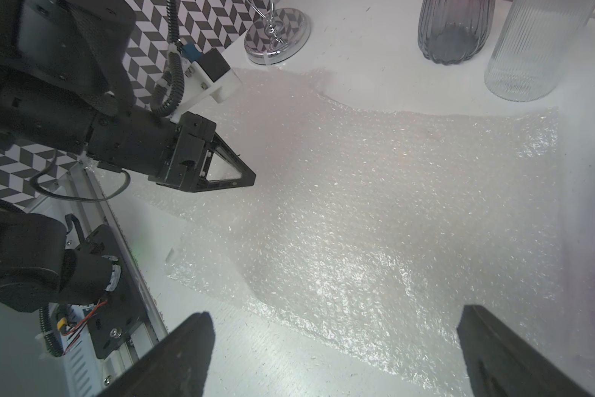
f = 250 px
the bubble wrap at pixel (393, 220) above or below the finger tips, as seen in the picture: Above.
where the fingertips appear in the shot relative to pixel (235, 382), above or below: Above.
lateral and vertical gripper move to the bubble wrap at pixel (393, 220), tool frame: Right: 9.5cm; down: 9.2cm.
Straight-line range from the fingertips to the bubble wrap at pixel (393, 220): 23.0cm.
